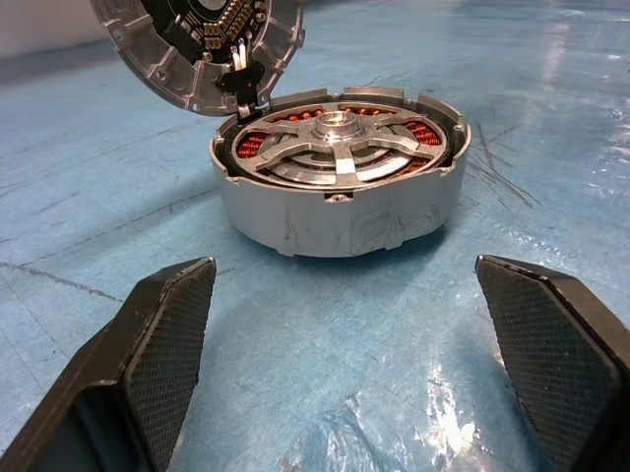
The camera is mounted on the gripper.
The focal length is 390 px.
The distance from the camera to the spoked rotor @ (339, 147) is 14 cm.
Of the spot at pixel (74, 197) and the spot at pixel (270, 331), the more remote from the camera is the spot at pixel (74, 197).
Relative to the spot at pixel (156, 432), the spot at pixel (526, 95) is further back by 19 cm.
By my estimate, the spot at pixel (293, 363) is 10 cm from the camera.
